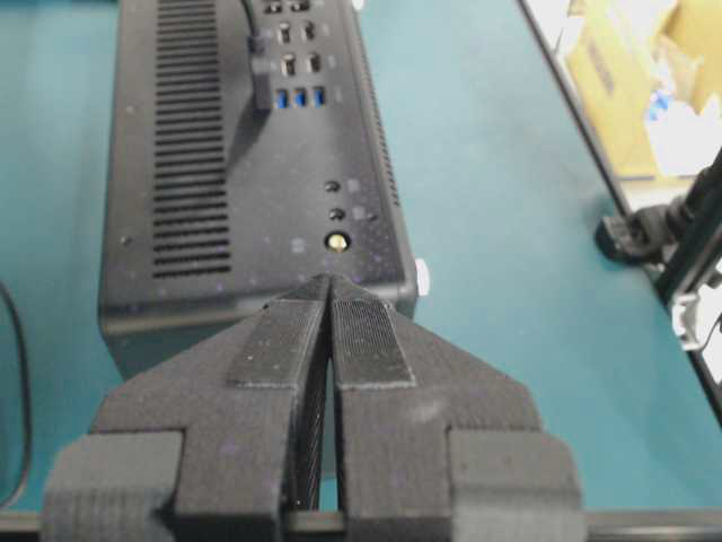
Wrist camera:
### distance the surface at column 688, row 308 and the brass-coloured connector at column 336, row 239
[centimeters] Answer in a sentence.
Measured in 3D, the distance from the surface at column 688, row 308 to the brass-coloured connector at column 336, row 239 is 31.7cm.

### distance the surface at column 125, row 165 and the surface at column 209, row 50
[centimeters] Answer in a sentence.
Measured in 3D, the distance from the surface at column 125, row 165 to the surface at column 209, row 50 is 7.8cm.

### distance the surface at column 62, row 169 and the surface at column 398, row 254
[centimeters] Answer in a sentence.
Measured in 3D, the distance from the surface at column 62, row 169 to the surface at column 398, row 254 is 36.7cm.

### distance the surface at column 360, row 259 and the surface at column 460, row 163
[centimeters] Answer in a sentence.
Measured in 3D, the distance from the surface at column 360, row 259 to the surface at column 460, row 163 is 31.4cm.

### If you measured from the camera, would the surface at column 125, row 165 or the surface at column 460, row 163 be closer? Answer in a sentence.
The surface at column 125, row 165 and the surface at column 460, row 163 differ in depth, and the closer of them is the surface at column 125, row 165.

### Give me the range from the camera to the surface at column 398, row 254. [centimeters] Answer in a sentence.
Looking through the camera, the surface at column 398, row 254 is about 27.7cm away.

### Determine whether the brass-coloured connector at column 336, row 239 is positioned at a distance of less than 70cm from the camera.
yes

